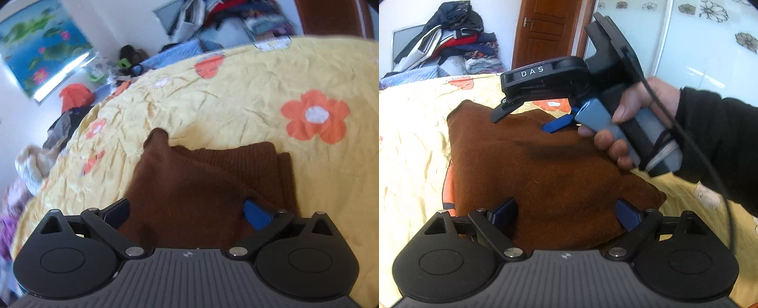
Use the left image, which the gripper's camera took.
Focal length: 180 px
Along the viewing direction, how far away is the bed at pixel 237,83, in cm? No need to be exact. 30 centimetres
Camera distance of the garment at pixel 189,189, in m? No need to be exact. 0.18 metres
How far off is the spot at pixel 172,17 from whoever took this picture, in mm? 1758 millimetres
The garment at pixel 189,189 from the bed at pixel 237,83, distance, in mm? 227 millimetres
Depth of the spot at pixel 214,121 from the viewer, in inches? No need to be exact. 10 inches
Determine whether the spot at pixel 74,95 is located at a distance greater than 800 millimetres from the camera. yes
